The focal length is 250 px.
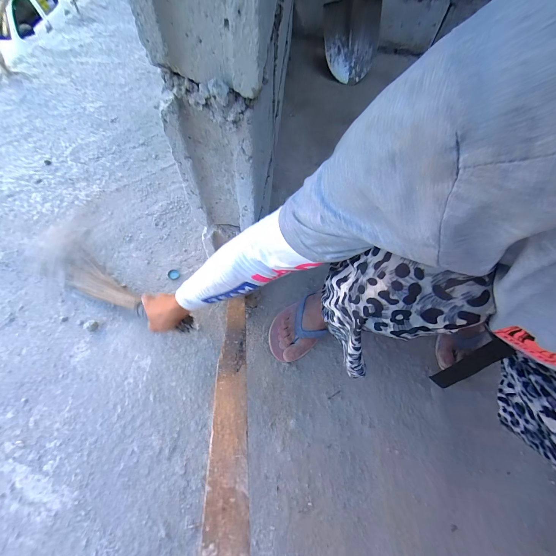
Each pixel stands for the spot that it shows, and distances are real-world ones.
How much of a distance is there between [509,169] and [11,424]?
765 millimetres

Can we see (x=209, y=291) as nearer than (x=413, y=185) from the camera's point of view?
No

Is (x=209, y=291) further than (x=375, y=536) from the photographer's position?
No

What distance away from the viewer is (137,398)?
0.50 metres

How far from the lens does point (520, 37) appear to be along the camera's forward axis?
0.10 m

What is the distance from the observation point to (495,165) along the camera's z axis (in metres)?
0.11

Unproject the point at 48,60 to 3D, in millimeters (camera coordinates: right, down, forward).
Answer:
(-1028, -975, 1132)

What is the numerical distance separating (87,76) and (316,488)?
65.06 inches

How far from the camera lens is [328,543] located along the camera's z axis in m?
0.43

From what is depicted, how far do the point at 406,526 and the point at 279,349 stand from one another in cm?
37.6

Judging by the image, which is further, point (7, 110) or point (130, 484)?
point (7, 110)

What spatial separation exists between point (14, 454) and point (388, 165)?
72.3 cm

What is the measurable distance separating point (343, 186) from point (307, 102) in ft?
3.77

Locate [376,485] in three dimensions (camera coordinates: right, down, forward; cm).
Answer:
(18.3, 38.7, 47.1)

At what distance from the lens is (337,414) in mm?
523

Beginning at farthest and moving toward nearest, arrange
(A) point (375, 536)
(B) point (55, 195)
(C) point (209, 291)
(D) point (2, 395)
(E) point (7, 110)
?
(E) point (7, 110) → (B) point (55, 195) → (D) point (2, 395) → (A) point (375, 536) → (C) point (209, 291)

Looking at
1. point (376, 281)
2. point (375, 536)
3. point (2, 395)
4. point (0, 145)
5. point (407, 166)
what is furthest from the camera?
point (0, 145)

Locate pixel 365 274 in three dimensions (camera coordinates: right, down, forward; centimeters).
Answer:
(7.1, -0.3, 20.5)

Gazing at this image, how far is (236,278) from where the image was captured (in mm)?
350

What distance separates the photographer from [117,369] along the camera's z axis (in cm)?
52.5

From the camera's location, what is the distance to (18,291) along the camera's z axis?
60.0 centimetres

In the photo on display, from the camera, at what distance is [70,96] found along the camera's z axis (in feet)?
3.30

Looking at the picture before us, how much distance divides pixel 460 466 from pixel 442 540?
129mm
